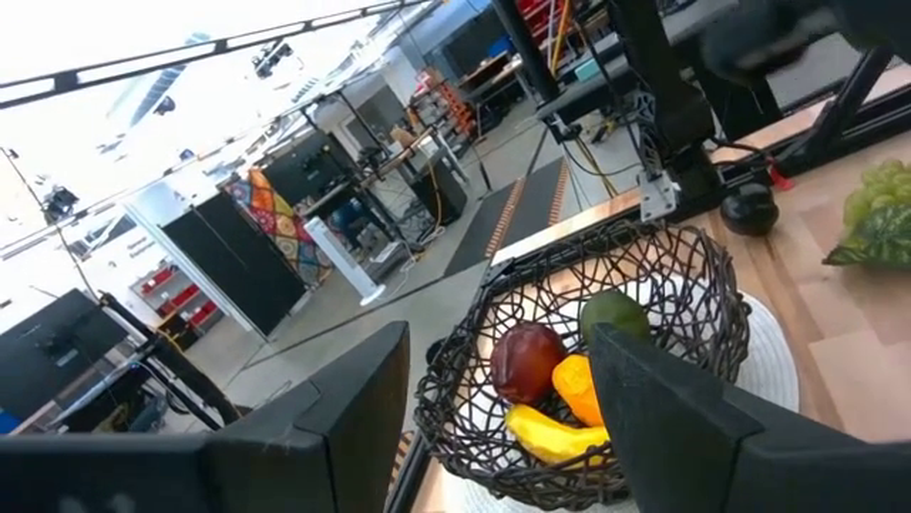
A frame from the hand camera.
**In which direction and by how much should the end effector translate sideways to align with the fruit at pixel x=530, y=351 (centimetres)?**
Right by 6.2 cm

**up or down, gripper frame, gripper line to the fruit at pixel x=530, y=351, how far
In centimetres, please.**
Down by 19.5 cm

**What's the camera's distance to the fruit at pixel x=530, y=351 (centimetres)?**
Approximately 47.6 cm

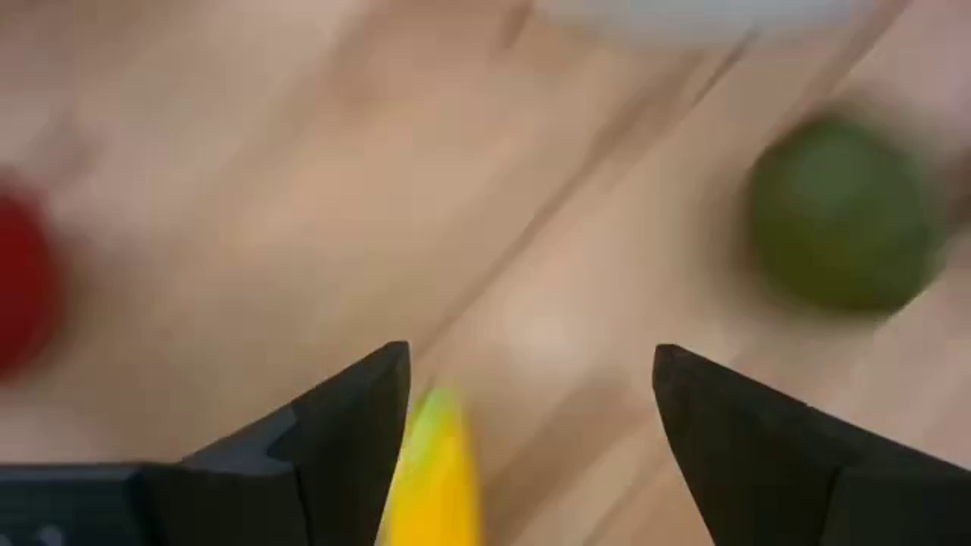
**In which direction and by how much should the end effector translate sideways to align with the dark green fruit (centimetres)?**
Right by 10.5 cm

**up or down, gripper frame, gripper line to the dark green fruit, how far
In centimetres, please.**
Up by 2.0 cm

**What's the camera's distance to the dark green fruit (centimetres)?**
Approximately 15.7 cm

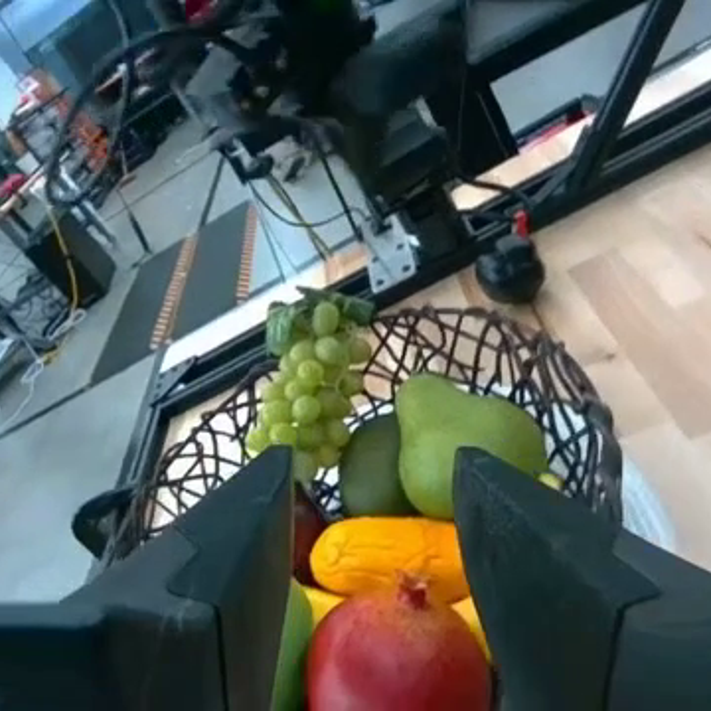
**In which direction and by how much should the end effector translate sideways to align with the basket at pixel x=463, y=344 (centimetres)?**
Right by 8.4 cm

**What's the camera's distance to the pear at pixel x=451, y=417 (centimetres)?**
Approximately 34.5 cm

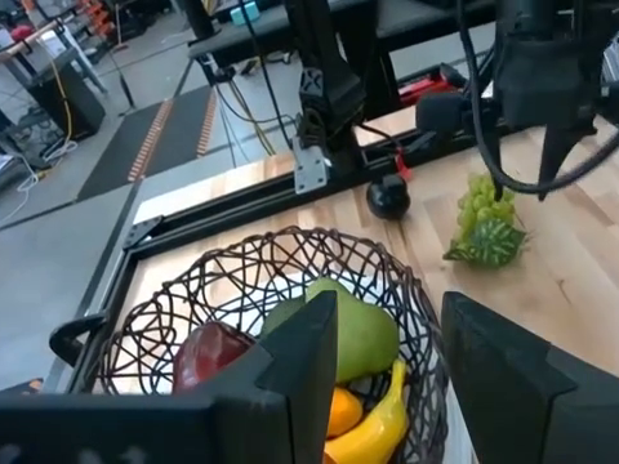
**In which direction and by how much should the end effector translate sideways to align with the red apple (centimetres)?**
Left by 13.4 cm

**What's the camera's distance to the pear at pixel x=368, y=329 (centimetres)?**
Approximately 32.9 cm

